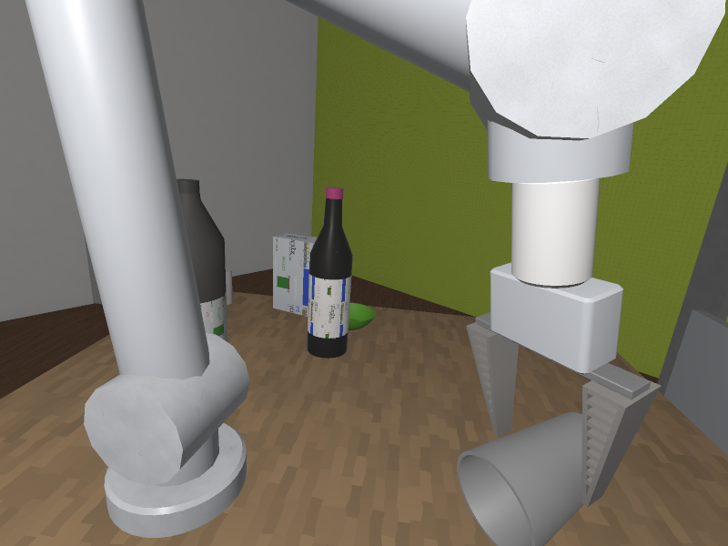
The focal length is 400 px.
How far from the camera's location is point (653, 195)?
2.275 metres

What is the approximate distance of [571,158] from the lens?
0.697 feet

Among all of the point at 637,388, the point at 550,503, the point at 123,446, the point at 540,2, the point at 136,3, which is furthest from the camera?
the point at 123,446

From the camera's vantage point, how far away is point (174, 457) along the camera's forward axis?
35.0cm

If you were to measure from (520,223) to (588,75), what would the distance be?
0.305ft

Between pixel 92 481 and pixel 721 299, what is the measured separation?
239.6 centimetres

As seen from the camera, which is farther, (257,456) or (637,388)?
(257,456)

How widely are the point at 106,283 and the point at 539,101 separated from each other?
1.145 ft

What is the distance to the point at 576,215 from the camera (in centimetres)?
23.6

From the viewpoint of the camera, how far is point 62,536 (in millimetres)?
372

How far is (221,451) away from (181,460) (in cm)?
9.7

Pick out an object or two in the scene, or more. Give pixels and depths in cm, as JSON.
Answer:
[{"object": "box", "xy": [291, 272], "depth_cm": 88.6}, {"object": "cup", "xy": [531, 477], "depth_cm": 28.7}, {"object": "bottle", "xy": [329, 283], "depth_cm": 68.4}]

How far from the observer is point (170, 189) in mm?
351

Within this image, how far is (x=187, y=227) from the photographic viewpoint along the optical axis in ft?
1.662

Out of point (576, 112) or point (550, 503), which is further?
point (550, 503)

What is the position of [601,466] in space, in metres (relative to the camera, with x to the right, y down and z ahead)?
(0.155, 0.126, 0.260)

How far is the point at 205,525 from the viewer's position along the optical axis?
392mm

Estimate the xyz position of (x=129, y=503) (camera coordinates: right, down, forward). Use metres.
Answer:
(-0.217, 0.214, 0.370)
